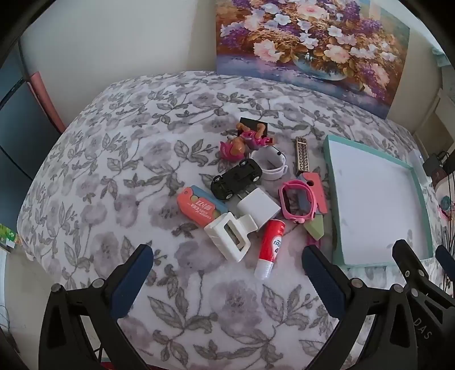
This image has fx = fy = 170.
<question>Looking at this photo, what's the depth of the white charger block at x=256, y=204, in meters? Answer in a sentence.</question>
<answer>The camera sees the white charger block at x=256, y=204 at a depth of 0.218m.</answer>
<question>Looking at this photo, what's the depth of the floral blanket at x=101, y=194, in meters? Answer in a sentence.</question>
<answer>The camera sees the floral blanket at x=101, y=194 at a depth of 0.261m.</answer>
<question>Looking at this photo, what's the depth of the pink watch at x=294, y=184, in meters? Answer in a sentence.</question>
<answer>The camera sees the pink watch at x=294, y=184 at a depth of 0.230m.</answer>
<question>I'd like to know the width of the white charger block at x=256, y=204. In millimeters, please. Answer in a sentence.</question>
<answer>In reality, the white charger block at x=256, y=204 is 42mm wide.</answer>
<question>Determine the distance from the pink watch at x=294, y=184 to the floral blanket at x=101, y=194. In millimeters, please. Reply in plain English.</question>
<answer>Straight-line distance, the pink watch at x=294, y=184 to the floral blanket at x=101, y=194: 325mm.</answer>
